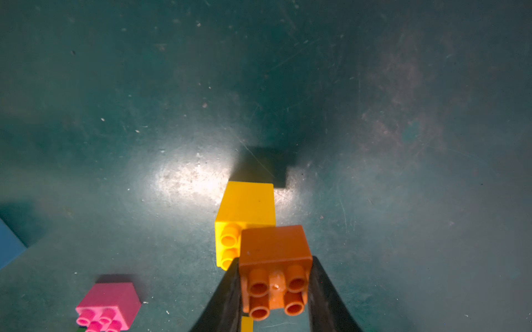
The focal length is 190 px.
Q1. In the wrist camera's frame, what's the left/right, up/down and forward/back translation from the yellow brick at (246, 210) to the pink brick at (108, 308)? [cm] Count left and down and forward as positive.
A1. [+11.7, +8.4, +4.6]

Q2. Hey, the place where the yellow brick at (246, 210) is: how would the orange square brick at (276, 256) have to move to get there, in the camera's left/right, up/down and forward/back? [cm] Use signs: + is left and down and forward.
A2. [+1.5, -1.0, +3.0]

